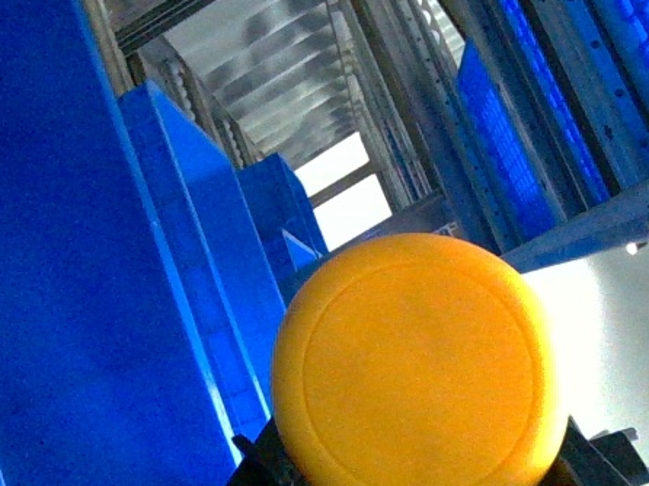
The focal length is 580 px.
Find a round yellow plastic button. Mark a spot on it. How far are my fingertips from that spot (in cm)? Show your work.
Where the fingertips would meet: at (397, 384), depth ≈ 10.2 cm
Round yellow plastic button: at (419, 386), depth ≈ 6.9 cm
Forward = object depth - fingertip depth = 6.9 - 10.2 = -3.3 cm
Right of the fingertips ≈ 0.0 cm
Down from the fingertips ≈ -0.7 cm
Straight-line distance = √(forward² + right² + down²) = √((-3.3)² + 0.0² + (-0.7)²) = 3.4 cm
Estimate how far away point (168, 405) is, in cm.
42.1
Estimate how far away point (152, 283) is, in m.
0.43
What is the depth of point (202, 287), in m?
0.59
